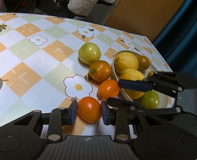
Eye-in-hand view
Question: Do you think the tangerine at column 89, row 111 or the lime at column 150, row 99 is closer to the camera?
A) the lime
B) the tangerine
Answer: B) the tangerine

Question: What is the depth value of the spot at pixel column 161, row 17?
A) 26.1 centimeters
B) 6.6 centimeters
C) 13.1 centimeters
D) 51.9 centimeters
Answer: D) 51.9 centimeters

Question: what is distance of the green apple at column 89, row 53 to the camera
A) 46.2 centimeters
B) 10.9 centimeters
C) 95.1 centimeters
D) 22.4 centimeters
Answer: D) 22.4 centimeters

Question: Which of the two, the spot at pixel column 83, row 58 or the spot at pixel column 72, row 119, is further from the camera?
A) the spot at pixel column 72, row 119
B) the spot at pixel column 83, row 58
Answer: B) the spot at pixel column 83, row 58

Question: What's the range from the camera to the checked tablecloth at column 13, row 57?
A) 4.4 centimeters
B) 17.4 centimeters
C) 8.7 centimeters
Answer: B) 17.4 centimeters

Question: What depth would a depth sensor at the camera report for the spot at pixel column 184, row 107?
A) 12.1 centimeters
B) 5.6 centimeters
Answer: A) 12.1 centimeters

